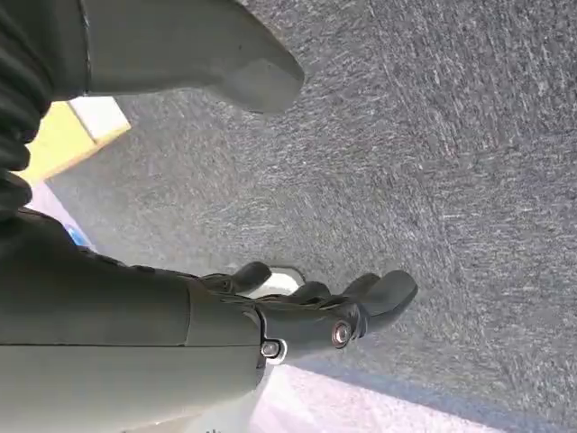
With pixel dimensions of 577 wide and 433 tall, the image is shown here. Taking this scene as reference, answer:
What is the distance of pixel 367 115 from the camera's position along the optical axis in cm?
76.0

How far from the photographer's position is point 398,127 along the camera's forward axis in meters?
0.735

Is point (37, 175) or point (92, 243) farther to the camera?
point (92, 243)

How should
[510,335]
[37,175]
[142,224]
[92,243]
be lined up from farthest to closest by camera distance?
1. [92,243]
2. [142,224]
3. [37,175]
4. [510,335]

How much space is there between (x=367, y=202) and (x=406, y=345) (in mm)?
522

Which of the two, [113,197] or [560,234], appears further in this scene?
[113,197]

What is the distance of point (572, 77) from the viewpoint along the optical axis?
0.523 meters

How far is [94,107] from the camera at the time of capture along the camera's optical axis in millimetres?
1285

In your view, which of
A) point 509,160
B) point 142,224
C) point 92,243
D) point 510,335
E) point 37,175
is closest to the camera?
point 509,160

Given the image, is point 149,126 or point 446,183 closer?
point 446,183

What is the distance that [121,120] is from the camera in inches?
52.58

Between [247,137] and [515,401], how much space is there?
101.0 centimetres

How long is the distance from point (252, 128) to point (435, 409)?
1095 mm

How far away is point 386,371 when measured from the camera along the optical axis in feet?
4.342

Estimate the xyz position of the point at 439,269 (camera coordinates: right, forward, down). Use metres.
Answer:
(0.352, 0.891, 0.123)

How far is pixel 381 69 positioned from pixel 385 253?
46.3 cm

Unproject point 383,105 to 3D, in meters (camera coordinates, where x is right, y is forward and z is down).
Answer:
(0.179, 0.726, -0.208)

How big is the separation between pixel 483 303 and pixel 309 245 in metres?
0.482

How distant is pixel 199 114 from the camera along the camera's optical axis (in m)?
1.065

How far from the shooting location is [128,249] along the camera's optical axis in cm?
209.2

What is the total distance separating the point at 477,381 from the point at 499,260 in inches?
19.00

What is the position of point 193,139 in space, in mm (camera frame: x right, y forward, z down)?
(-274, 1148, -224)

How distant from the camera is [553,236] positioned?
678mm
